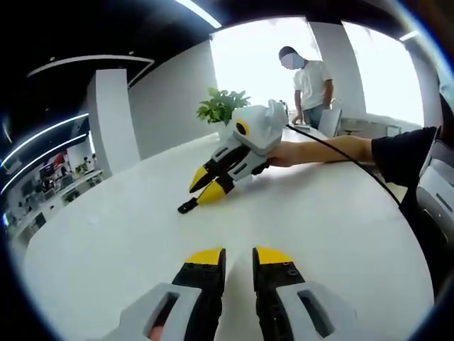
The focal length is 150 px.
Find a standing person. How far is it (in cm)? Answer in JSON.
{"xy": [312, 82], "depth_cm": 106.6}
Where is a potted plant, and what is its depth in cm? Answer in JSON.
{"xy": [223, 106], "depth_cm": 82.4}
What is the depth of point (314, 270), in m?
0.10
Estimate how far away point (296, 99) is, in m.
1.34
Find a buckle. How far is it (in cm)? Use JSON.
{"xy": [187, 207], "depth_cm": 23.8}
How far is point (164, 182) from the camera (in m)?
0.40
